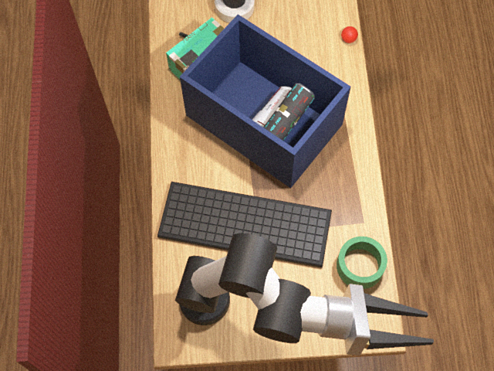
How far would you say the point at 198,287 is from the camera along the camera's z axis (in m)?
1.469

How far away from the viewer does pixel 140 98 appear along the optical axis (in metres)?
2.815

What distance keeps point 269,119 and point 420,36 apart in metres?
1.418

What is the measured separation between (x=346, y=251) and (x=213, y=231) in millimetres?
284

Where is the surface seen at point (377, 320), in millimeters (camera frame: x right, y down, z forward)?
(268, 277, 1622)

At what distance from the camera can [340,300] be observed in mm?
1343

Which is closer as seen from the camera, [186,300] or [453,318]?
[186,300]

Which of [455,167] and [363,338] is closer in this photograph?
[363,338]

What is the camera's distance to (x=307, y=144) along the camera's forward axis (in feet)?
5.341

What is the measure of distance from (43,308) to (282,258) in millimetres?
497

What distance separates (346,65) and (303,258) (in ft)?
1.631

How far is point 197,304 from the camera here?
150.3 cm

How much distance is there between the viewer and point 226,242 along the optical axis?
1.674 meters

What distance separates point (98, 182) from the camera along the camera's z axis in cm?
226.1

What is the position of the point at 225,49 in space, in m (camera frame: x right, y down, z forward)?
(-0.049, -0.300, 1.747)

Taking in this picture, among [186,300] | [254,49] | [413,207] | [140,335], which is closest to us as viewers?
[186,300]

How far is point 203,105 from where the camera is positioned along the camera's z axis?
5.565ft
